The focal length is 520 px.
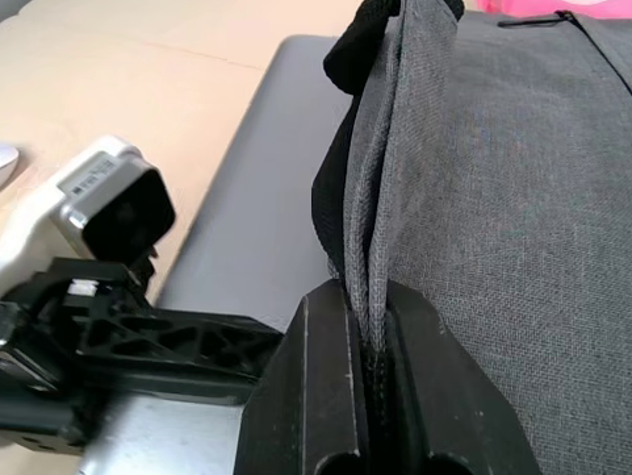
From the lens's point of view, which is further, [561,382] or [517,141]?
[517,141]

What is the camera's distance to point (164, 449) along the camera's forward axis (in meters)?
0.152

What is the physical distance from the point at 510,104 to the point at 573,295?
8.1cm

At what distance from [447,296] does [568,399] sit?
2.9 cm

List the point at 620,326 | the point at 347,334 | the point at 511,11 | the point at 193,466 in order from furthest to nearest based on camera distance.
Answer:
1. the point at 511,11
2. the point at 193,466
3. the point at 620,326
4. the point at 347,334

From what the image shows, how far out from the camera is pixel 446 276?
0.366 ft

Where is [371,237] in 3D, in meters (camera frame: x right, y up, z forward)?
(0.009, 0.000, 0.089)

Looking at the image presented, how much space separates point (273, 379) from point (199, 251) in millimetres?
142

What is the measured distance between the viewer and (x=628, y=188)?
0.132 meters

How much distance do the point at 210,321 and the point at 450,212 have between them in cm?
7.4

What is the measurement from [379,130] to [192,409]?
0.347 ft

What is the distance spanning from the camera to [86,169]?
0.195 m

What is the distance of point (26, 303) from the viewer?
0.158 m

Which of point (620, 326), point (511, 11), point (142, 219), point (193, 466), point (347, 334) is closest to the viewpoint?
point (347, 334)

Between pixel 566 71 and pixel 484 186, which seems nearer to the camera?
pixel 484 186

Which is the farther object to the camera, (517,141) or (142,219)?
(142,219)

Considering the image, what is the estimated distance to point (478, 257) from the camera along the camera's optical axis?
0.378 ft

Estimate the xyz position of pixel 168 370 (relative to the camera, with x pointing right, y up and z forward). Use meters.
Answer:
(-0.043, -0.038, 0.148)

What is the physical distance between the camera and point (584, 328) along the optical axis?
0.342ft

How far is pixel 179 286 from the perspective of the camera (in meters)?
0.195

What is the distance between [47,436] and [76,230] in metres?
0.071

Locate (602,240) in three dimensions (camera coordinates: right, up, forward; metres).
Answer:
(0.067, -0.001, 0.120)

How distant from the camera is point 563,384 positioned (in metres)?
0.096
